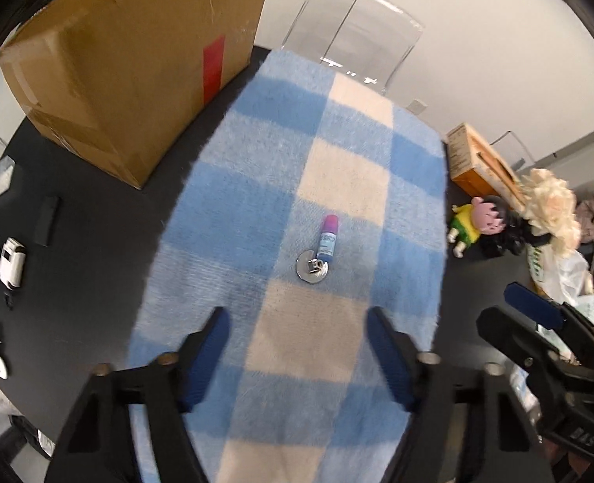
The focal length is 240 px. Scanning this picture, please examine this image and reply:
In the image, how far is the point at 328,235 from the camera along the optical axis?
0.27 metres

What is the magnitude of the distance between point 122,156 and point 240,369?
0.801ft

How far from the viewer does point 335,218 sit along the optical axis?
287 millimetres

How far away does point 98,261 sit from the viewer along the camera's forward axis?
0.20m

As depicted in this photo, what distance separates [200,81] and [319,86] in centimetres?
20.9

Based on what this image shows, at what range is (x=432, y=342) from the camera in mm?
299

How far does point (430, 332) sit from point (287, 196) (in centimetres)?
28.3

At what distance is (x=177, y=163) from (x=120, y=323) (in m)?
0.20

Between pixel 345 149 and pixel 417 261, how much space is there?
0.630ft

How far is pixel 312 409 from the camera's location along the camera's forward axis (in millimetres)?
232

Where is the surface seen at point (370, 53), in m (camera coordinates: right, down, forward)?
(0.311, -0.802, 0.762)

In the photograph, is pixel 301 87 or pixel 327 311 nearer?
pixel 327 311

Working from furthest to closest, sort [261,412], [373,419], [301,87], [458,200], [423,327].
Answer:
[458,200] → [301,87] → [423,327] → [373,419] → [261,412]

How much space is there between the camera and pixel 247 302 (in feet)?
0.79

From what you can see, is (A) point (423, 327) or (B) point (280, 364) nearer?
(B) point (280, 364)

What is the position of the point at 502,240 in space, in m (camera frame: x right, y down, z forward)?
(0.398, -0.004, 0.341)

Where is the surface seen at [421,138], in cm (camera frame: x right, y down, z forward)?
(24.0, -20.1, 39.3)

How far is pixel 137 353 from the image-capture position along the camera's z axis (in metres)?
0.19

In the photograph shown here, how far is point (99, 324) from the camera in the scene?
187 millimetres

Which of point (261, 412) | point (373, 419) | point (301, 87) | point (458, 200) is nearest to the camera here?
point (261, 412)

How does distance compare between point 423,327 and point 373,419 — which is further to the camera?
point 423,327

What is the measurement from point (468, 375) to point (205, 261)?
0.24 meters

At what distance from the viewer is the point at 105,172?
22.3 cm
